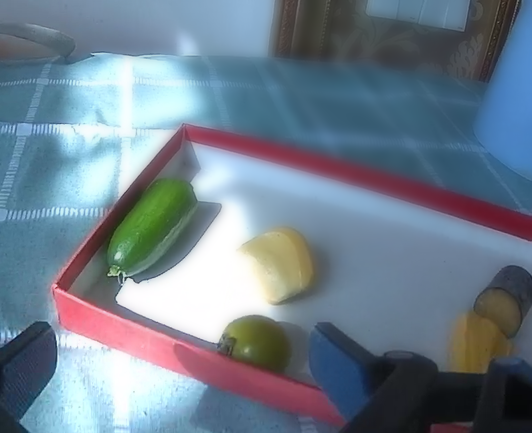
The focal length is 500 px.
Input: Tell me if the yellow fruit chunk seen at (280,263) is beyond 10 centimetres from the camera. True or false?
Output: True
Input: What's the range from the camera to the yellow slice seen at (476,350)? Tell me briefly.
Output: 25.4 centimetres, roughly.
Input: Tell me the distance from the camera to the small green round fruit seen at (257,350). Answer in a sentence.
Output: It's about 22.7 centimetres away.
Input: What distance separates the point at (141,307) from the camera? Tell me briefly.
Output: Close to 26.8 centimetres.
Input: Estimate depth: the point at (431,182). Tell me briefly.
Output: Somewhere near 42.6 centimetres.
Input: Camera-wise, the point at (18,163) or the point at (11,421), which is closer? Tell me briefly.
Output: The point at (11,421), by the look of it.
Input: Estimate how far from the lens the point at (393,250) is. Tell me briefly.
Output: Roughly 34.3 centimetres.
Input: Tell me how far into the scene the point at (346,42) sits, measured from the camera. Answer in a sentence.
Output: The depth is 66.4 centimetres.
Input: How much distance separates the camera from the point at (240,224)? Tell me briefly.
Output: About 33.8 centimetres from the camera.
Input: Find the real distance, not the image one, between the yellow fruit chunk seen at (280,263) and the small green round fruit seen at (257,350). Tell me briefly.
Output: About 6.6 centimetres apart.
